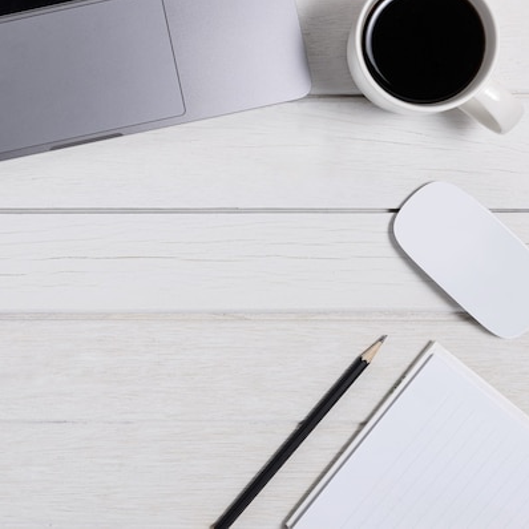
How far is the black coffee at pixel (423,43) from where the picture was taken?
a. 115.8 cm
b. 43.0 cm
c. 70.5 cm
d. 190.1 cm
c
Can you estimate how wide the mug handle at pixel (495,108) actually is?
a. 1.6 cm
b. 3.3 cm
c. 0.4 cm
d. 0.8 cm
b
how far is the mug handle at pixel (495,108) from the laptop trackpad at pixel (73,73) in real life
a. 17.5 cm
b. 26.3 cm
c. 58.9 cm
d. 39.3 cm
b
